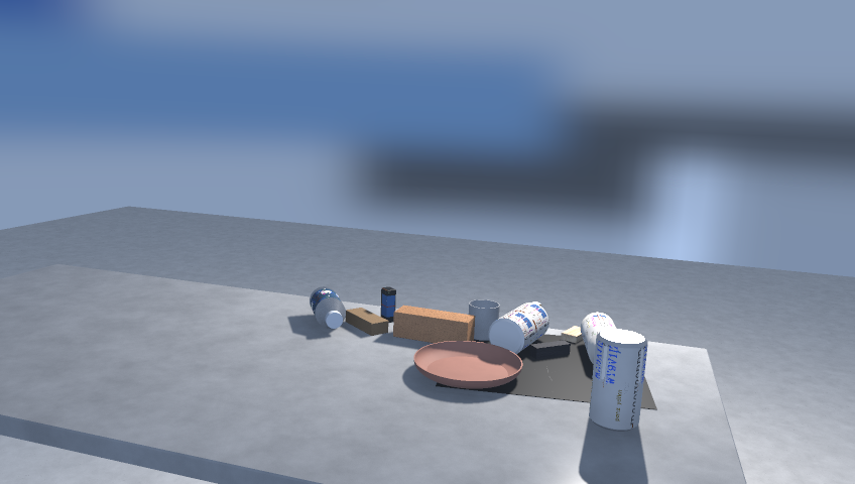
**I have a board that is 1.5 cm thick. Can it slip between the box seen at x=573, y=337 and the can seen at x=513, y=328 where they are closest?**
yes

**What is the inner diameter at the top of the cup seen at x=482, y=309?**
5.3 cm

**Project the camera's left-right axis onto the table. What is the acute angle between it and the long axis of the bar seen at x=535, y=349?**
25 degrees

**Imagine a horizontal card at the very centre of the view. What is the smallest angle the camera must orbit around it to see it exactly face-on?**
78 degrees

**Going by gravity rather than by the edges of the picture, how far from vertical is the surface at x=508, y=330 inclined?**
0 degrees

